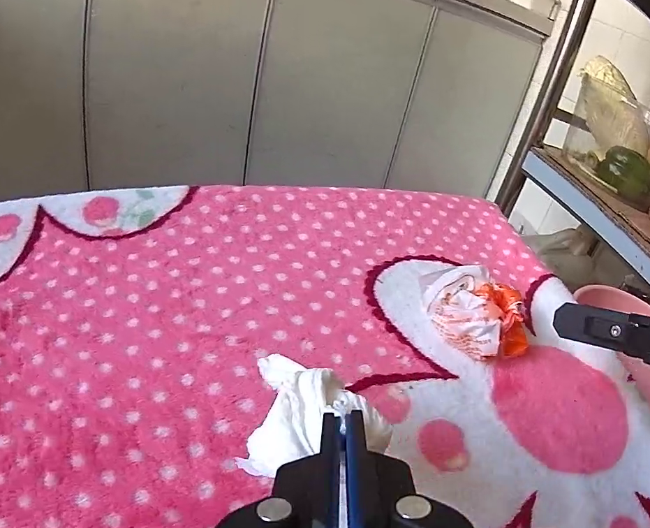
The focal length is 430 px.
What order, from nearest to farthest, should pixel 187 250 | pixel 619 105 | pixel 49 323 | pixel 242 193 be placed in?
pixel 49 323
pixel 187 250
pixel 242 193
pixel 619 105

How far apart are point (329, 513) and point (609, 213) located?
1.954ft

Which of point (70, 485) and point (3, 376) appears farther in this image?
point (3, 376)

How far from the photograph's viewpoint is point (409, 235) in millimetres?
356

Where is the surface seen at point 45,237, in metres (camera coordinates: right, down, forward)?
(-0.201, -0.026, 0.264)

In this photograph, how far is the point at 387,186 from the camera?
1.216 metres

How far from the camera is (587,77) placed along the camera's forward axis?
0.531 meters

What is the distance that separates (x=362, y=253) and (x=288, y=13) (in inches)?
29.93

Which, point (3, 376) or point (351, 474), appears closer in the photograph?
point (351, 474)

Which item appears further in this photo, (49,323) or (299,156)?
(299,156)

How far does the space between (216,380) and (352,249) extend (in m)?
0.155

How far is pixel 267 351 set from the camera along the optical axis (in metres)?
0.231

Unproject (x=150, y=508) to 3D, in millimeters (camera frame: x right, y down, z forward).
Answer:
(-74, 98, 148)

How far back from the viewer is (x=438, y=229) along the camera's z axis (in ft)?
1.214

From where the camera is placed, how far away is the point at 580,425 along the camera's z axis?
22.3 centimetres

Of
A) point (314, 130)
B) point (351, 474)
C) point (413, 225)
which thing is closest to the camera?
point (351, 474)

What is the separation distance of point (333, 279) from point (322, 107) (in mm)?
816

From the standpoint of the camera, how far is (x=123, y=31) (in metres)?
0.745

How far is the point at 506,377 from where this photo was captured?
24.9 cm

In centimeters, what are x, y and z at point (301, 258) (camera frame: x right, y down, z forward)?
(-1.7, -0.4, 30.5)

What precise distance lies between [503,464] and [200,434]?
0.156 m

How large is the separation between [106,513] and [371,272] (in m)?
0.230

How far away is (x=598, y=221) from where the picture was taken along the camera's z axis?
529 millimetres
